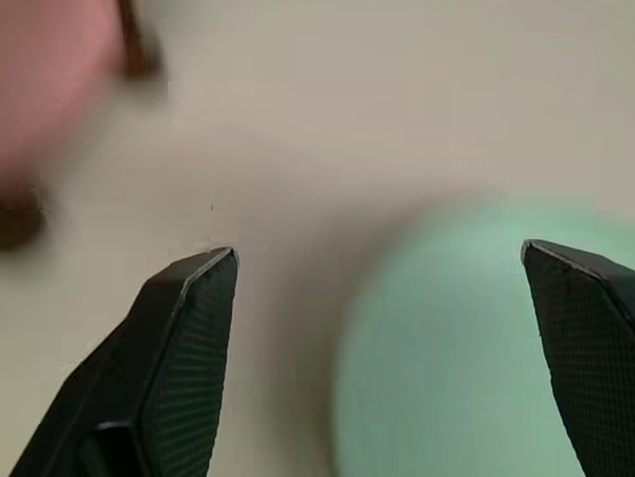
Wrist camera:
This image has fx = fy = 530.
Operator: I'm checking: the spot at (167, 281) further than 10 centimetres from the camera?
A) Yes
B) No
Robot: B
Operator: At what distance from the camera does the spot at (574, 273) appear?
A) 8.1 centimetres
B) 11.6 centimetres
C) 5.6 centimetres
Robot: A
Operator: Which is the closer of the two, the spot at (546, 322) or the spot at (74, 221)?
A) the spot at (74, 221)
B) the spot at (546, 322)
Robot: B
